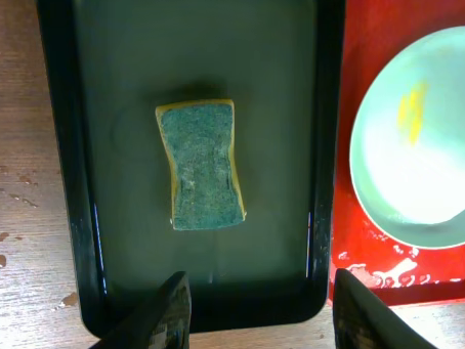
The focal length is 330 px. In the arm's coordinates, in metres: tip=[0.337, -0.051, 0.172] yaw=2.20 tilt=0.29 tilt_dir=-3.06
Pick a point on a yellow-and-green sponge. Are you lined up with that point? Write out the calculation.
Yellow-and-green sponge: at (200, 165)
Where the gripper would land: (230, 172)
Gap right in the image ≈ -0.022 m
Gap up in the image ≈ 0.006 m
Image right, in the arm's axes = (cos(yaw), sin(yaw)) = (cos(2.20), sin(2.20)) = (-0.589, 0.808)
Image up, in the arm's axes = (-sin(yaw), cos(yaw)) = (-0.808, -0.589)
Move = gap right × image right + gap up × image up = -0.022 × (-0.589, 0.808) + 0.006 × (-0.808, -0.589) = (0.008, -0.021) m
New position = tip + move = (0.337, -0.051) + (0.008, -0.021) = (0.345, -0.072) m
Length of the move = √(0.008² + (-0.021)²) = 0.022 m
Lined up (within 0.02 m)? 0.022 ≥ 0.02, so no
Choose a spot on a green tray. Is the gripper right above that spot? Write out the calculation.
Green tray: at (89, 190)
Where the gripper would land: (230, 172)
Gap right in the image ≈ -0.106 m
Gap up in the image ≈ -0.015 m
Image right, in the arm's axes = (cos(yaw), sin(yaw)) = (cos(2.20), sin(2.20)) = (-0.589, 0.808)
Image up, in the arm's axes = (-sin(yaw), cos(yaw)) = (-0.808, -0.589)
Move = gap right × image right + gap up × image up = -0.106 × (-0.589, 0.808) + (-0.015) × (-0.808, -0.589) = (0.075, -0.077) m
New position = tip + move = (0.337, -0.051) + (0.075, -0.077) = (0.412, -0.128) m
Length of the move = √(0.075² + (-0.077)²) = 0.107 m
Lined up (within 0.02 m)? 0.107 ≥ 0.02, so no
